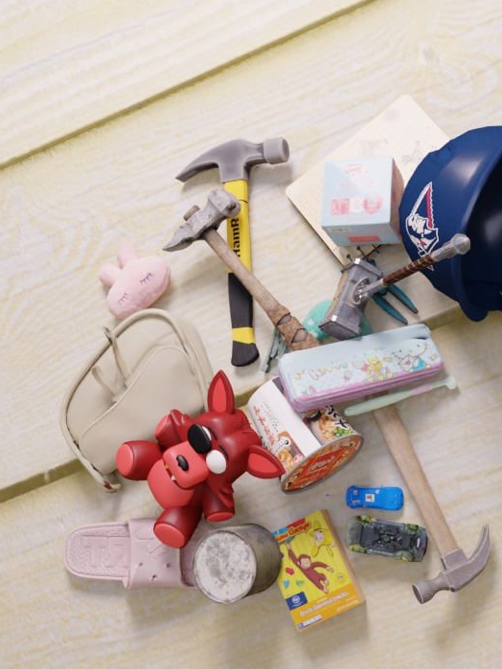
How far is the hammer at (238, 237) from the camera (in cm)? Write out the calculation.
Opposite edges: (271, 138), (236, 367)
Real size across the view ≈ 32.7 cm
Apparent size = √((271 − 236)² + (367 − 138)²) = 232 px
Focal length ≈ 880 px
Distance from the camera = focal length × real size ÷ apparent size = 880 × 32.7 ÷ 232 = 124.0 cm
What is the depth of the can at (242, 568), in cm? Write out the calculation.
Opposite edges: (192, 563), (281, 563)
Real size across the view ≈ 11.2 cm
Apparent size = 281 − 192 = 89 px
Distance from the camera = focal length × real size ÷ apparent size = 880 × 11.2 ÷ 89 = 110.7 cm
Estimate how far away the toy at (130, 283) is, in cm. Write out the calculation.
Opposite edges: (109, 312), (166, 261)
Real size across the view ≈ 10.9 cm
Apparent size = √((166 − 109)² + (312 − 261)²) = 76 px
Distance from the camera = focal length × real size ÷ apparent size = 880 × 10.9 ÷ 76 = 126.2 cm
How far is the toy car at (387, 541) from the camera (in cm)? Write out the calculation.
Opposite edges: (347, 531), (427, 545)
Real size across the view ≈ 10.4 cm
Apparent size = √((427 − 347)² + (545 − 531)²) = 81 px
Distance from the camera = focal length × real size ÷ apparent size = 880 × 10.4 ÷ 81 = 113.0 cm
